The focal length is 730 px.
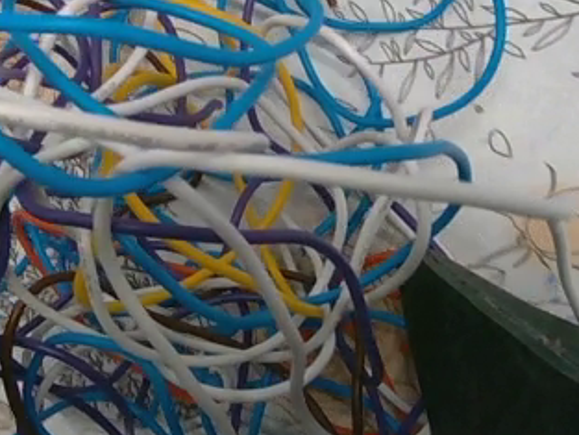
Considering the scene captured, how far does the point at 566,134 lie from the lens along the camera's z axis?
0.151 m

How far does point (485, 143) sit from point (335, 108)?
3.2 cm

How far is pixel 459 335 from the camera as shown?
124 millimetres

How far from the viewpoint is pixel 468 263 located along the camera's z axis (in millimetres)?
157

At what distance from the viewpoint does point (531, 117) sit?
153 mm

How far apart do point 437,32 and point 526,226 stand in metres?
0.044

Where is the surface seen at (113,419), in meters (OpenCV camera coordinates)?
(-0.043, 0.049, 0.177)

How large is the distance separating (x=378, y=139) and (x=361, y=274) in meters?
0.029

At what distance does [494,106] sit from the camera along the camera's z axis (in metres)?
0.155

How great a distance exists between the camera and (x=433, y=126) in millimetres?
158

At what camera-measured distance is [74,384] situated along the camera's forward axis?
0.575 feet

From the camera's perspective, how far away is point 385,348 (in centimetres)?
16.1

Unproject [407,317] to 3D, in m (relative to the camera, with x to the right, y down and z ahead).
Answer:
(0.024, 0.020, 0.153)

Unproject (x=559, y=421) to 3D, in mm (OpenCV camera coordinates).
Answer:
(31, 24, 91)

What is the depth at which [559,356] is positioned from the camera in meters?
0.096
